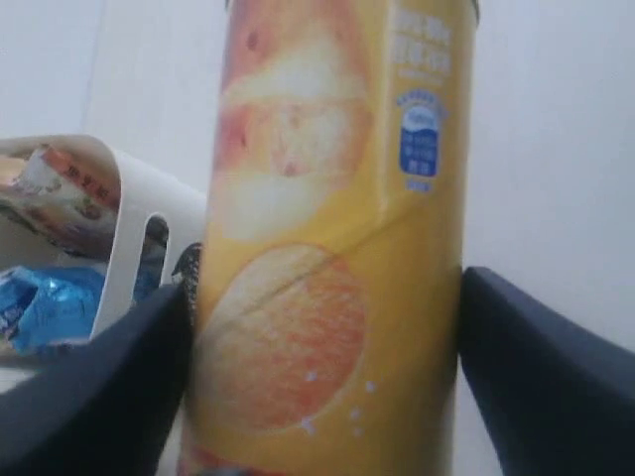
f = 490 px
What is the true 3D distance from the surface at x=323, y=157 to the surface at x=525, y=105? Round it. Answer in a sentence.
The distance from the surface at x=323, y=157 to the surface at x=525, y=105 is 30 centimetres.
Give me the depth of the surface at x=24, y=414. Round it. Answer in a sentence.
The depth of the surface at x=24, y=414 is 7 centimetres.
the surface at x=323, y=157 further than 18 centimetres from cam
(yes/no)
no
